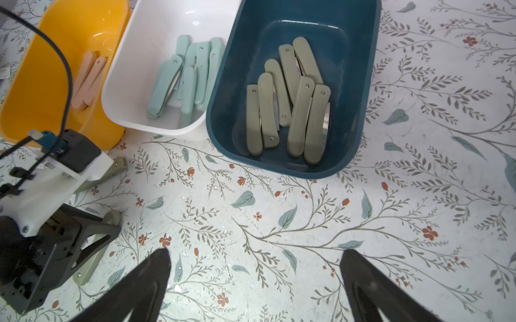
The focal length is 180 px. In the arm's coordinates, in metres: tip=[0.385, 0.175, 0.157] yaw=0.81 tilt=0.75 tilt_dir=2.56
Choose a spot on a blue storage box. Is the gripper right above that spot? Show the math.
Blue storage box: pixel (337, 25)
Spot straight below the gripper: (275, 232)
Gap right in the image: about 0.101 m
Gap up in the image: about 0.275 m
Image right, in the arm's axes = (cos(yaw), sin(yaw)) = (cos(0.81), sin(0.81)) = (0.689, 0.724)
Image up, in the arm's axes = (-sin(yaw), cos(yaw)) = (-0.724, 0.689)
Move = gap right * image right + gap up * image up = 0.101 * (0.689, 0.724) + 0.275 * (-0.724, 0.689) = (-0.130, 0.263) m
Target = tip + move = (0.385, 0.175) + (-0.130, 0.263) = (0.255, 0.438) m
Length of the move = sqrt((-0.130)^2 + 0.263^2) = 0.293 m
Lined up (within 0.02 m)? 0.293 >= 0.02, so no
